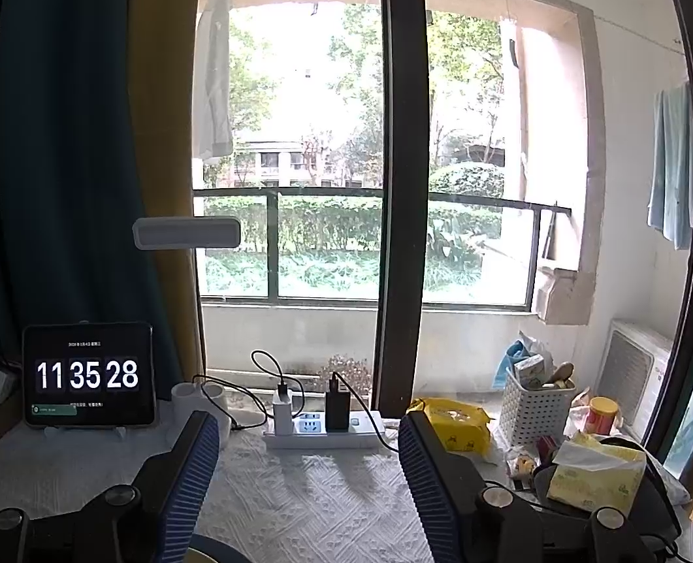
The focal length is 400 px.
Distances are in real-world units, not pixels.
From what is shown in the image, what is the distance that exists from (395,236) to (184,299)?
0.365m

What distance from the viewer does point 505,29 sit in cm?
170.9

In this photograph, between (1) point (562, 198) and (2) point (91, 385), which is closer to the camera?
(2) point (91, 385)

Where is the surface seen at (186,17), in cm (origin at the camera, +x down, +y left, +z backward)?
(-40.6, 22.7, -47.7)

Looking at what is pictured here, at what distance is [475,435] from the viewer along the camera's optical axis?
53.6 cm

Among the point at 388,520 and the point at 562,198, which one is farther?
the point at 562,198

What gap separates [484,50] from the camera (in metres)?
1.803

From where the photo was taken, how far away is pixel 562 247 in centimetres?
211.0

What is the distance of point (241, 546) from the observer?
1.223 ft

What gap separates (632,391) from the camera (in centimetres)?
175.5

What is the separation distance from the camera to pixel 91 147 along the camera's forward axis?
1.652ft

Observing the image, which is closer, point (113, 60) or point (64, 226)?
point (113, 60)

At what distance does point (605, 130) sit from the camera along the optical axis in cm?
184.3

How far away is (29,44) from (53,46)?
54 millimetres

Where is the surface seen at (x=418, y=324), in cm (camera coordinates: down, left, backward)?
(7.6, -13.1, -72.0)

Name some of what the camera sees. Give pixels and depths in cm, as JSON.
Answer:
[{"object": "white basket", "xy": [535, 403], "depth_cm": 53.6}, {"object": "power strip", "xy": [318, 432], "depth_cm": 58.4}, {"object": "tissue pack", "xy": [597, 473], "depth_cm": 36.9}, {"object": "tablet clock", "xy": [89, 375], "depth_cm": 55.1}, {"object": "yellow packet", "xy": [451, 417], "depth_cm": 56.1}]

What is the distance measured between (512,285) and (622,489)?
76.87 inches

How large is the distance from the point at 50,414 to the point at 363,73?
106.6 cm
